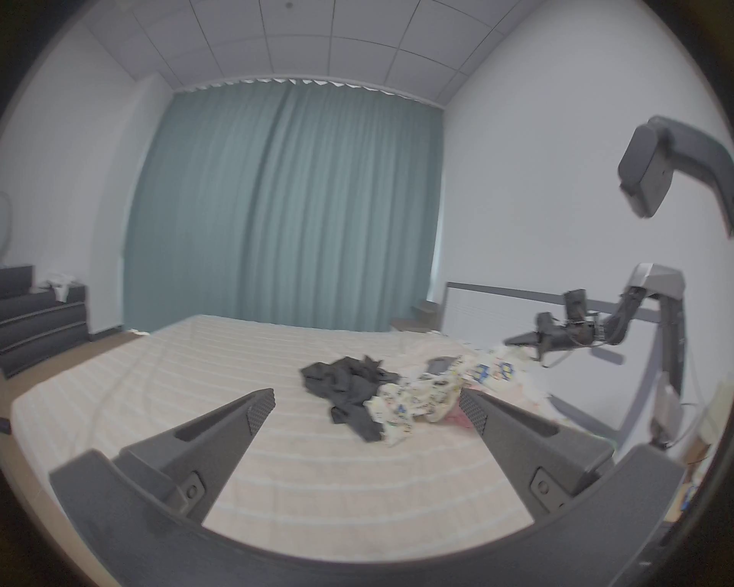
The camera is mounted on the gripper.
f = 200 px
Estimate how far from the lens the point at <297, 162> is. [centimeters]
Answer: About 153.5 cm from the camera.
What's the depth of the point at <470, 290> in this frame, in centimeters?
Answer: About 129.9 cm from the camera.
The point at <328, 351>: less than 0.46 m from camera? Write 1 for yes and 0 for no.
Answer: 0
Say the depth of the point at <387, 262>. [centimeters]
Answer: 180.7 cm, roughly.
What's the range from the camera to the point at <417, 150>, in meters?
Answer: The point at <417, 150> sits about 1.725 m away.
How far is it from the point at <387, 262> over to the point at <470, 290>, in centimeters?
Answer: I get 78.6 cm.
